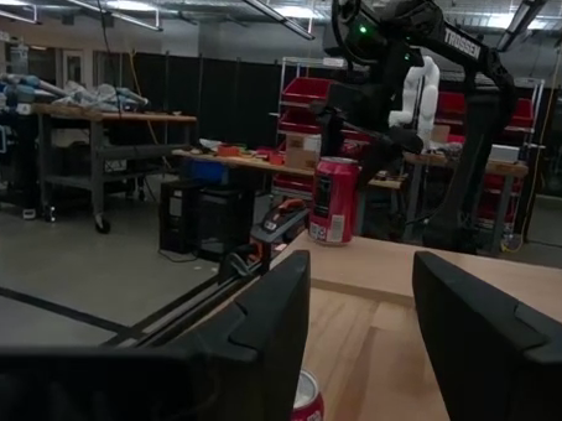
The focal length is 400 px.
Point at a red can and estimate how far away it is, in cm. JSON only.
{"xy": [332, 216], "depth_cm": 56.4}
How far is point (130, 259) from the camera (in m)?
2.89
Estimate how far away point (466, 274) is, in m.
0.09
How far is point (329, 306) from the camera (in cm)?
71.1
